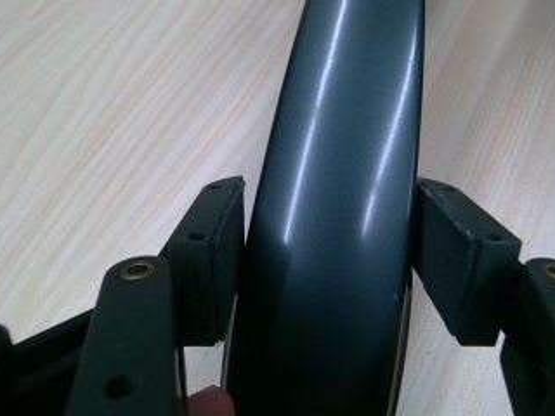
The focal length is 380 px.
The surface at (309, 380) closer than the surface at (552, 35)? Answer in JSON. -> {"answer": true}
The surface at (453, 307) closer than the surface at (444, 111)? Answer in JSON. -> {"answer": true}
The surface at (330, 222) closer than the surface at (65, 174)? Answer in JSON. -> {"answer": true}
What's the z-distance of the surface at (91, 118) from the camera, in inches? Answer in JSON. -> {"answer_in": 8.1}
